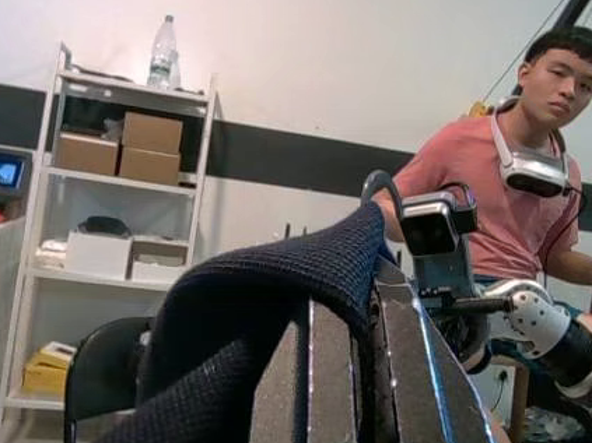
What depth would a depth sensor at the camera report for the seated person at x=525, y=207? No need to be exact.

110cm

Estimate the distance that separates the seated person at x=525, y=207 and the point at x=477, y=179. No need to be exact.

11cm

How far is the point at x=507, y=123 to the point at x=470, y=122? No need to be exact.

7cm

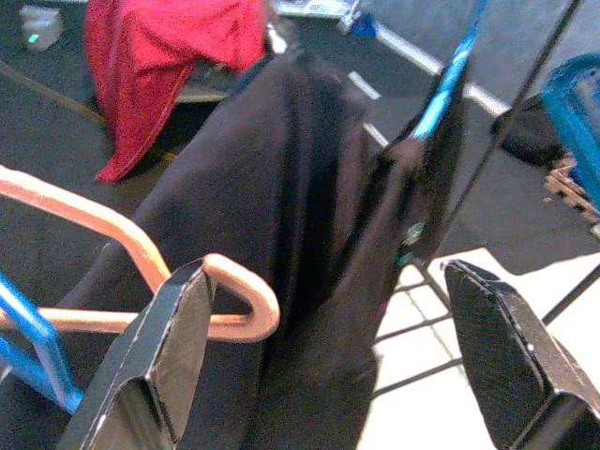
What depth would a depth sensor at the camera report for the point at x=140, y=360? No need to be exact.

7cm

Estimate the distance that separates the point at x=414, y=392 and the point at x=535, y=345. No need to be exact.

90cm

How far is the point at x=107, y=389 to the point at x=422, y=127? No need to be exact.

22cm

